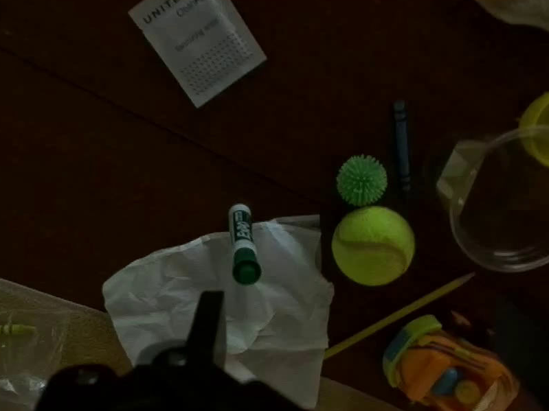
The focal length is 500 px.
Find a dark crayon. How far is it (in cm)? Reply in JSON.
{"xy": [401, 144], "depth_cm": 40.2}
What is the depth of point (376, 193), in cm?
39.5
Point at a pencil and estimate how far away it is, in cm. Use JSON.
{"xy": [400, 314], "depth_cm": 46.6}
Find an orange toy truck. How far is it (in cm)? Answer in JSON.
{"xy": [446, 374], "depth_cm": 43.2}
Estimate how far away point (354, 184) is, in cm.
39.0
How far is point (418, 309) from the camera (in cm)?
46.8
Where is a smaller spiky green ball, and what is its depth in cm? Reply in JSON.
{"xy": [361, 180], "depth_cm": 39.0}
